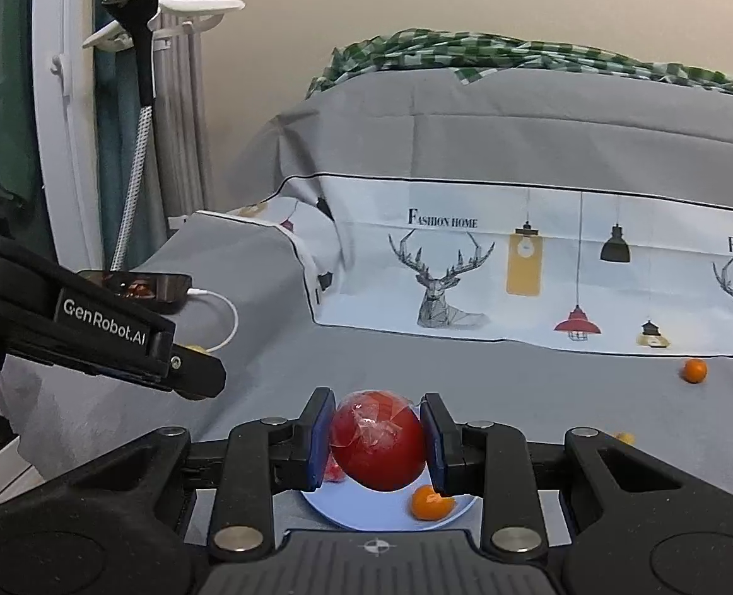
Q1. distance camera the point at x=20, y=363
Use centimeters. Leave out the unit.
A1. 38

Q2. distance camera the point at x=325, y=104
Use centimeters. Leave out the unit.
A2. 88

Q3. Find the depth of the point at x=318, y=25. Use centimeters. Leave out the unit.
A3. 99

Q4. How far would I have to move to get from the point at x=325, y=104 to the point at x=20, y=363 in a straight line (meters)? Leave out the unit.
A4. 0.73

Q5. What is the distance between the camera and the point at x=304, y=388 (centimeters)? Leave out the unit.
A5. 63

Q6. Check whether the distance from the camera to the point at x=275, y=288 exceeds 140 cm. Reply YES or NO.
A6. NO

